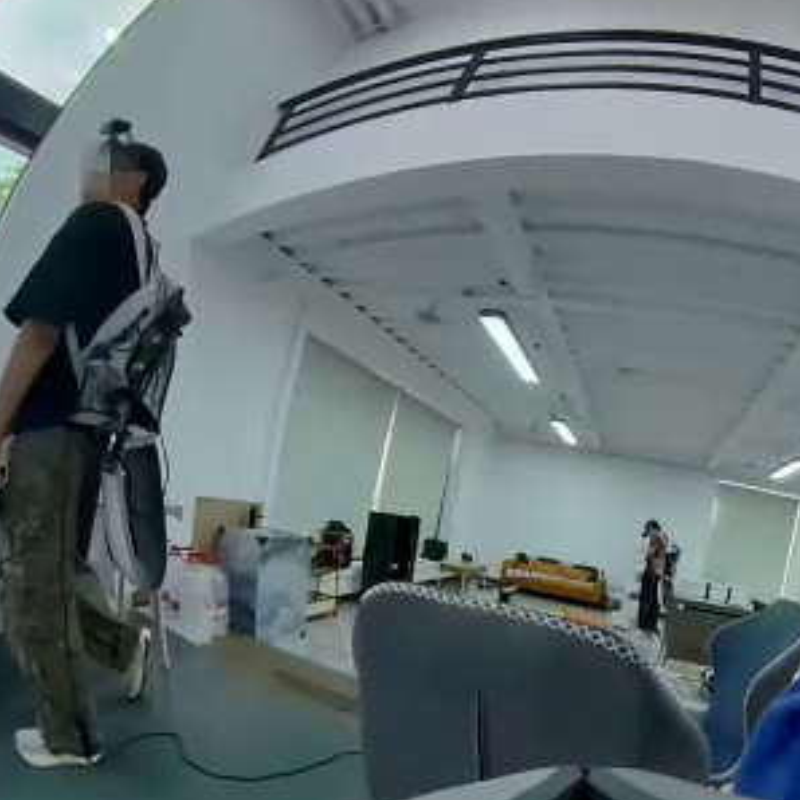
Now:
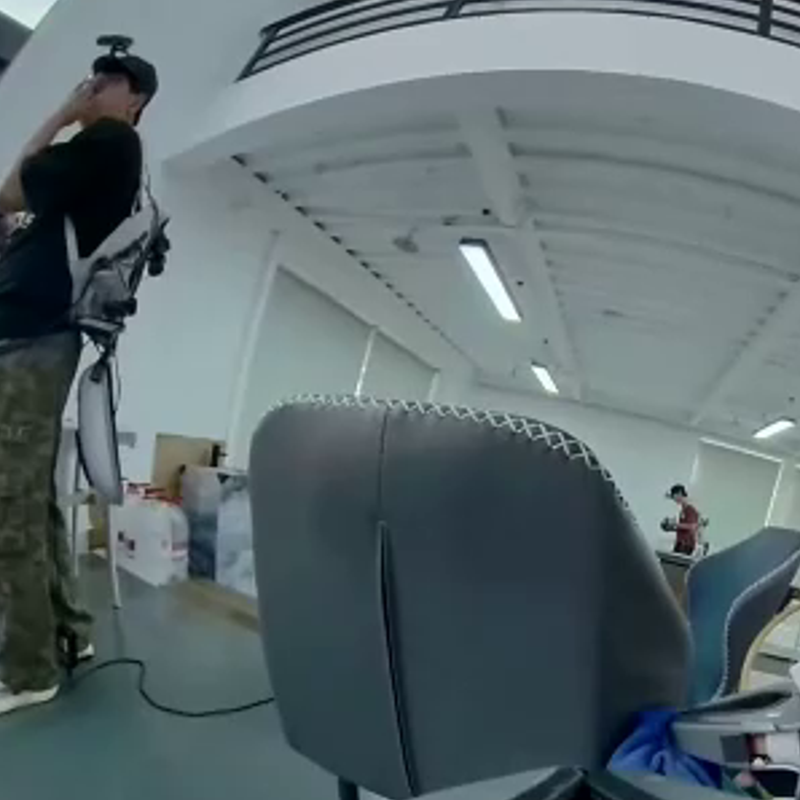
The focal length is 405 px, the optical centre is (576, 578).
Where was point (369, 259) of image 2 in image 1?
[392, 325]
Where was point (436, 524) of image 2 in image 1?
[520, 693]
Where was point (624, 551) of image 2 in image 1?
[657, 712]
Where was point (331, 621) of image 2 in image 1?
[429, 746]
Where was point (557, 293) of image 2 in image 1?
[573, 354]
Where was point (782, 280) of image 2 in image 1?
[788, 332]
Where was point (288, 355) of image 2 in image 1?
[319, 419]
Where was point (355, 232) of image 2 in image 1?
[379, 301]
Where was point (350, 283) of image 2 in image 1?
[376, 348]
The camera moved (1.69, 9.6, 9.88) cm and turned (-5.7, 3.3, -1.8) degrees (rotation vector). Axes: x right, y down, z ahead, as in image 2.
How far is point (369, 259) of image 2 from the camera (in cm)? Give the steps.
In image 1: (392, 325)
Lens distortion: too large to triangulate
Estimated depth ≈ 289.5 cm
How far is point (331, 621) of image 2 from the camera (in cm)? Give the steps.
In image 1: (429, 746)
Lens distortion: too large to triangulate
Estimated depth ≈ 29.8 cm
